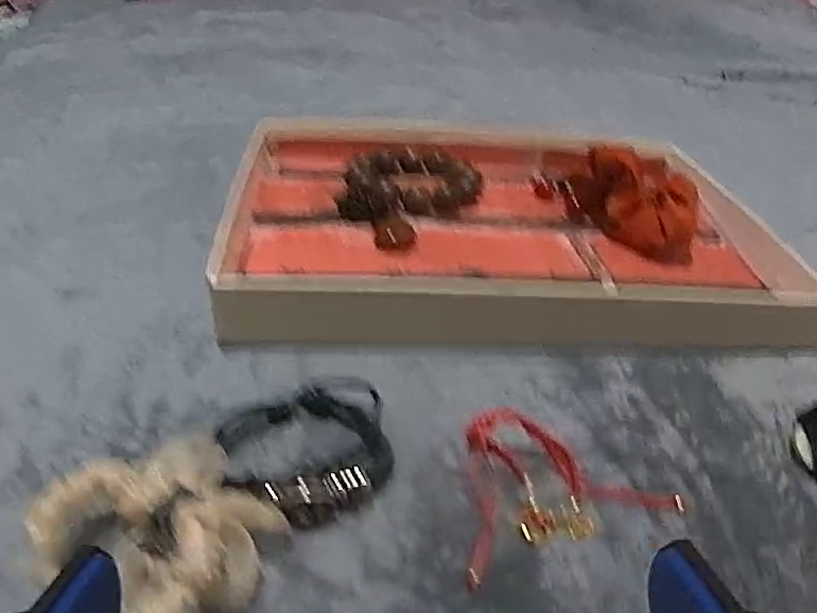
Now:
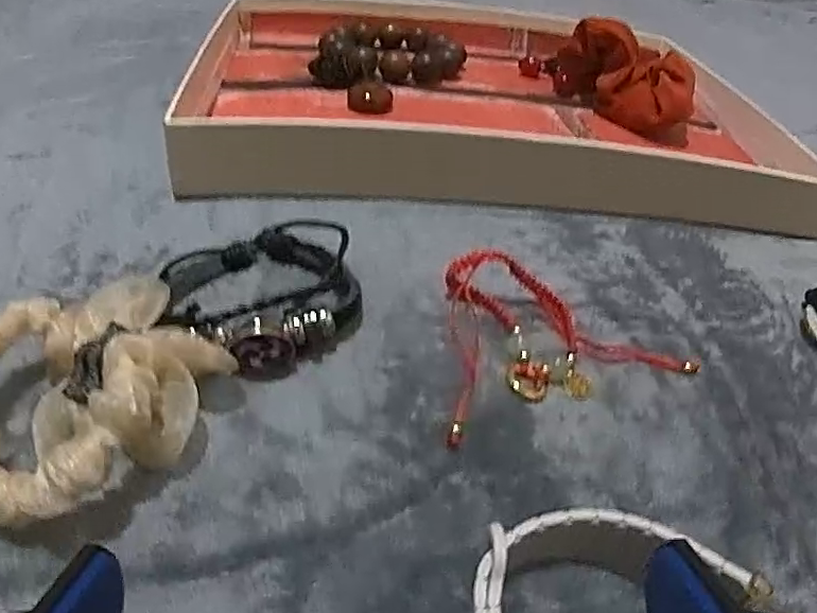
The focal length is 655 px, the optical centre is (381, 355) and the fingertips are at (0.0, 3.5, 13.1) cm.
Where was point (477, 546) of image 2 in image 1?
out of view
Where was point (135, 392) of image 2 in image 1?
[205, 557]
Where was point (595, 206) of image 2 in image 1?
[603, 342]
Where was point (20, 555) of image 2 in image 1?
out of view
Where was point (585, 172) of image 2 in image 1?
[593, 316]
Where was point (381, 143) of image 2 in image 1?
[407, 301]
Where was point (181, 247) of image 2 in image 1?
[229, 400]
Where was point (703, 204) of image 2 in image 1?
[703, 332]
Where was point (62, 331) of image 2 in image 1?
[134, 494]
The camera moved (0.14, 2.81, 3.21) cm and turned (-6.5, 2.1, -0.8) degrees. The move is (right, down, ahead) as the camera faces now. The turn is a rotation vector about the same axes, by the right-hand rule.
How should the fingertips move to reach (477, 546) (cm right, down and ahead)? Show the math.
Match in image 1: out of view, so can't triangulate
Depth by eye ≈ 15.6 cm
Right of the camera ≈ 2.4 cm
Down from the camera ≈ 4.7 cm
From the fingertips = (right, down, depth) - fingertips = (2.4, 4.7, 15.6) - (0.0, 3.5, 13.1) = (2.4, 1.2, 2.5) cm
Is that point where the fingertips would close? no
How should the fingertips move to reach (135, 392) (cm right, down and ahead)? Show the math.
Match in image 1: (205, 557)
Lens distortion: too large to triangulate
Depth by eye ≈ 14.8 cm
Right of the camera ≈ -5.9 cm
Down from the camera ≈ 0.9 cm
From the fingertips = (right, down, depth) - fingertips = (-5.9, 0.9, 14.8) - (0.0, 3.5, 13.1) = (-5.9, -2.6, 1.7) cm
Is that point where the fingertips would close? no
